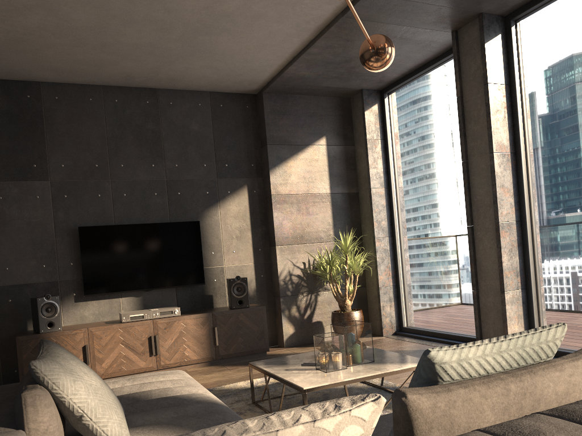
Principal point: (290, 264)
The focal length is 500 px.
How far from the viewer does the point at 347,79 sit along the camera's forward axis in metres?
5.66

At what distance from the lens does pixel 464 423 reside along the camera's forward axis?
128 cm

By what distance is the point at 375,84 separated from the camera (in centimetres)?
594

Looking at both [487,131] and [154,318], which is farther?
[154,318]

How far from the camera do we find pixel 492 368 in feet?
4.62

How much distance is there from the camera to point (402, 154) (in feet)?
19.5

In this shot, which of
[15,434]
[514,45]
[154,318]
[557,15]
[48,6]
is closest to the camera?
[15,434]

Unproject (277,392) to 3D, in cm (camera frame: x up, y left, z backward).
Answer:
(-99, 10, -385)

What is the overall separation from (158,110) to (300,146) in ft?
5.53

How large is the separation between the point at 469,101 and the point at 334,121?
204 cm

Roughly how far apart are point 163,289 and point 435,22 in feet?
12.4

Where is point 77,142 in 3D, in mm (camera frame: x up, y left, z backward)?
(1270, 2229, -5229)

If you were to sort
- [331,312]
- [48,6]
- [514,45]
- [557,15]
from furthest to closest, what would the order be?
[331,312] > [514,45] > [557,15] > [48,6]

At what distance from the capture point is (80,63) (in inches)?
187

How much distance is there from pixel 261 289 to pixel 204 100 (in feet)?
7.54

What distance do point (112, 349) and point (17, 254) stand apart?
1.37 m

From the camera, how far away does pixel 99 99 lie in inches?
210

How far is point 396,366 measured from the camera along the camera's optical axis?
123 inches

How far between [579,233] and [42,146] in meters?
5.02

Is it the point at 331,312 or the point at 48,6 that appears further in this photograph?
the point at 331,312

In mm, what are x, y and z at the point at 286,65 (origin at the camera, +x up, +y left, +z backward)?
(2072, 50, -5221)

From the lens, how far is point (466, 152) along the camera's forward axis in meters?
4.62

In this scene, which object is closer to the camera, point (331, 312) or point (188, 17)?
point (188, 17)
